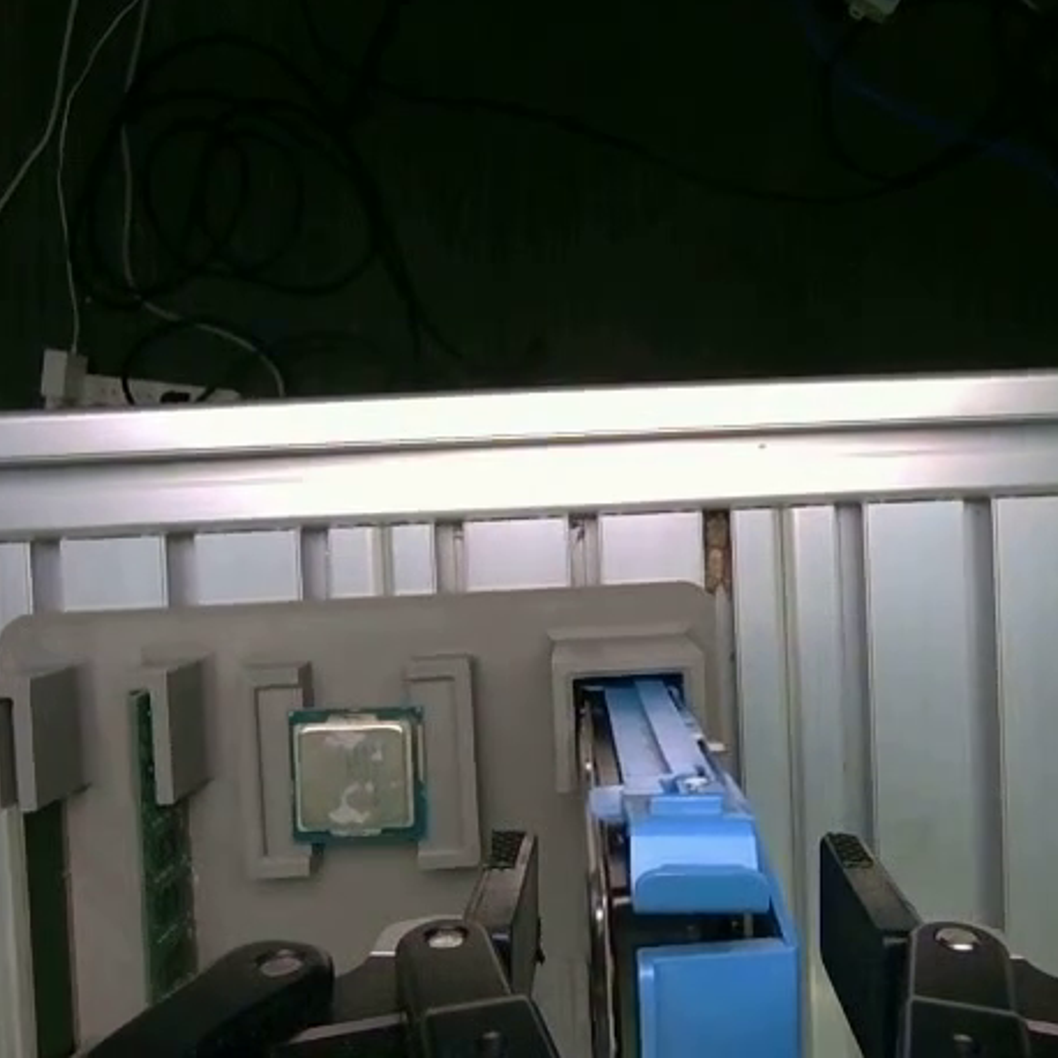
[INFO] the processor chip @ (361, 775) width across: 3.6cm
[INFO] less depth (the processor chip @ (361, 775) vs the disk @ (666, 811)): the disk
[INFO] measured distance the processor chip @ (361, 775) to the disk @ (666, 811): 14.5cm
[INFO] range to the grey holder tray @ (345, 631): 26.3cm
